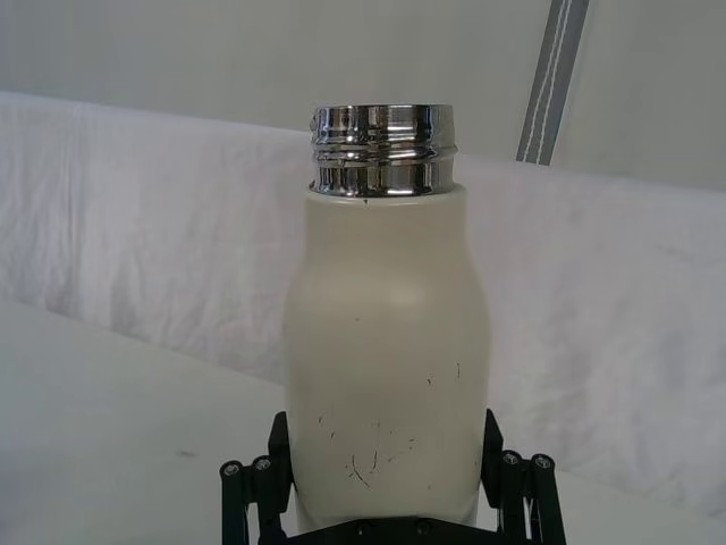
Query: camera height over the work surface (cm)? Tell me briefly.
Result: The lens's height over the work surface is 27.7 cm.
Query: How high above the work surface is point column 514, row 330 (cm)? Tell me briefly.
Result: Relative to the work surface, the height of point column 514, row 330 is 11.8 cm.
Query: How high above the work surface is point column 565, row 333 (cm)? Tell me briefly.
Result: Measured up from the work surface, point column 565, row 333 is at 12.8 cm.
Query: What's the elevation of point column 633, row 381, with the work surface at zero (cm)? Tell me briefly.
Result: Relative to the work surface, the height of point column 633, row 381 is 8.9 cm.
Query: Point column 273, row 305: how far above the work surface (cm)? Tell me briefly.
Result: Measured up from the work surface, point column 273, row 305 is at 7.7 cm.
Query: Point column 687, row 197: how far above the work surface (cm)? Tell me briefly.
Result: Point column 687, row 197 is 29.6 cm above the work surface.
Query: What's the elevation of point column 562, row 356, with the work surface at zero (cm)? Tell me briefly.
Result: Relative to the work surface, the height of point column 562, row 356 is 10.0 cm.
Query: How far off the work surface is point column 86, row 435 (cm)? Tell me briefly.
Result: Relative to the work surface, the height of point column 86, row 435 is 0.0 cm.
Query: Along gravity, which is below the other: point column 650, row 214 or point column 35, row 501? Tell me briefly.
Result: Of point column 650, row 214 and point column 35, row 501, point column 35, row 501 is lower.
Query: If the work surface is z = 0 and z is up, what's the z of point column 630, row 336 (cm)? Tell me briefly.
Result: Point column 630, row 336 is 14.0 cm above the work surface.
